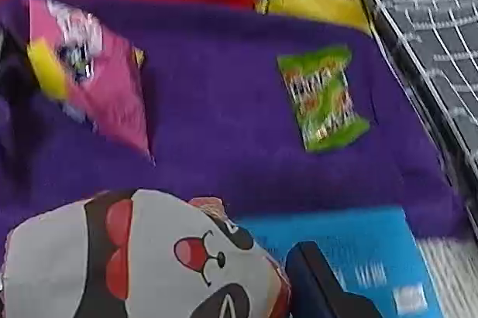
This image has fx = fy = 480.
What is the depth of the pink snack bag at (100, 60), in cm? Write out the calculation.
Real size ≈ 5.6 cm
Opposite edges: (67, 107), (119, 34)
Size in the image = √((119 − 67)² + (107 − 34)²) = 90 px
Distance = focal length × real size ÷ size in the image = 480 × 5.6 ÷ 90 = 29.9 cm
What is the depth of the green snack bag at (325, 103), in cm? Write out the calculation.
Real size ≈ 8.1 cm
Opposite edges: (312, 51), (338, 149)
Size in the image = √((338 − 312)² + (149 − 51)²) = 101 px
Distance = focal length × real size ÷ size in the image = 480 × 8.1 ÷ 101 = 38.5 cm
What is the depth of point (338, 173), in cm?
35.2
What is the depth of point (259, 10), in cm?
42.7
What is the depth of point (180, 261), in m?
0.086
